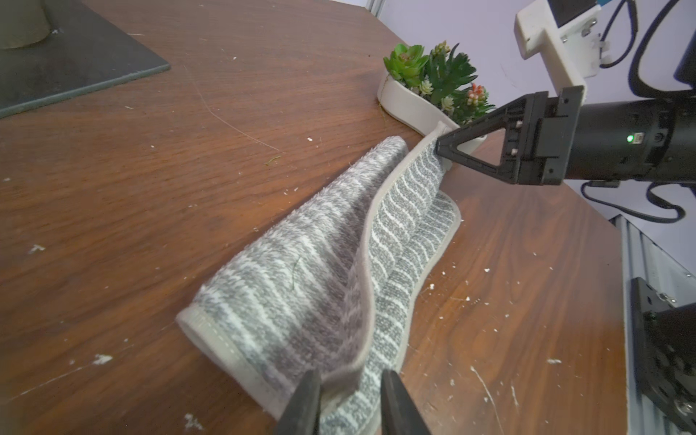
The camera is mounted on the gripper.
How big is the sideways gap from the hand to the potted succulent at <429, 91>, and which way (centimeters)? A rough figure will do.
11 centimeters right
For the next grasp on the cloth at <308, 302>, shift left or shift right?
left
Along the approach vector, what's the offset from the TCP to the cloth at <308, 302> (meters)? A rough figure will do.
0.05 meters
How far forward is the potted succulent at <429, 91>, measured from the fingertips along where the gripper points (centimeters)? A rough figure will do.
31 centimeters
